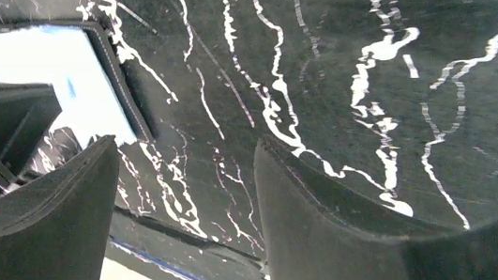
Align with the holder at column 65, row 80: left or right?
Answer:
left
Would a 0.24 m advance of the TCP along its approach vector fall short of the holder at column 65, row 80? Return a boolean.
Answer:
False
